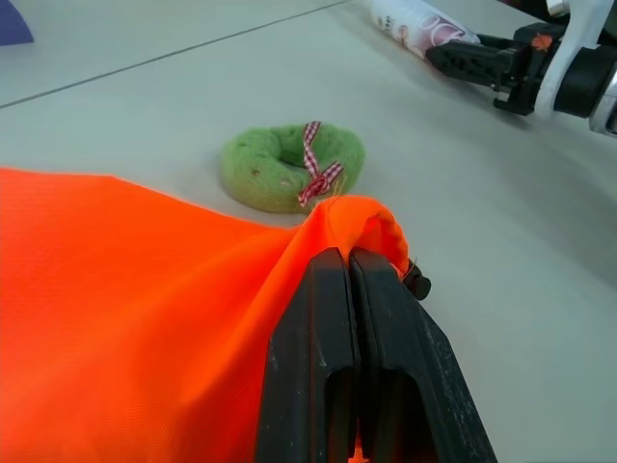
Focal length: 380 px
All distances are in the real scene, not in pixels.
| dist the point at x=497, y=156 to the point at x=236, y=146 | 7.7 inches |
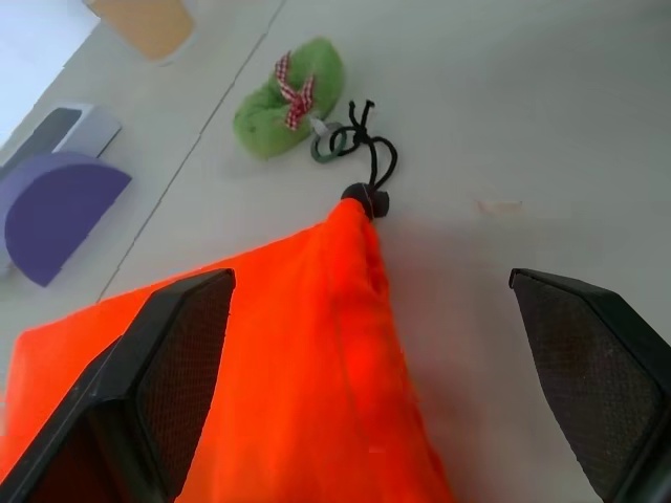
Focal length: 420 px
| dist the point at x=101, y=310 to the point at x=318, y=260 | 5.5 inches |
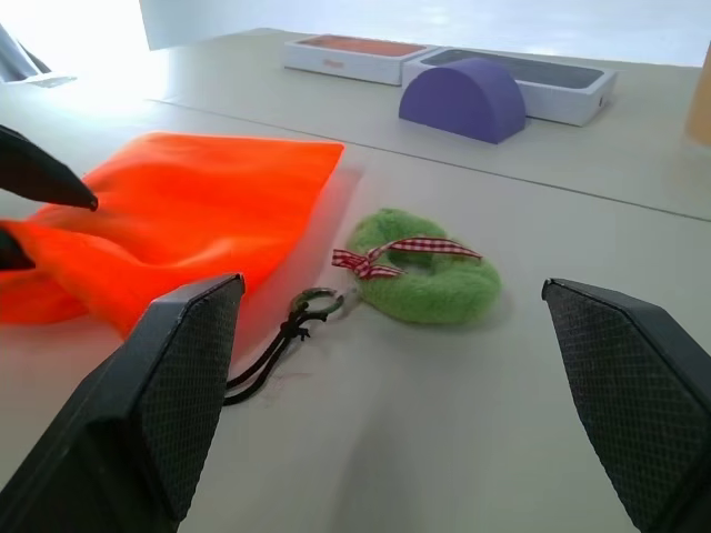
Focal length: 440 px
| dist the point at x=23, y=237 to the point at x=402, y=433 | 6.2 inches |
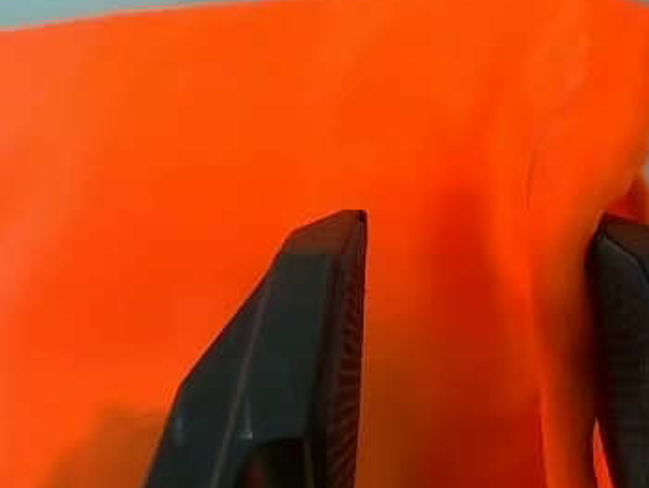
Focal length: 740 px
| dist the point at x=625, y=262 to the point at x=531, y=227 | 0.6 inches |
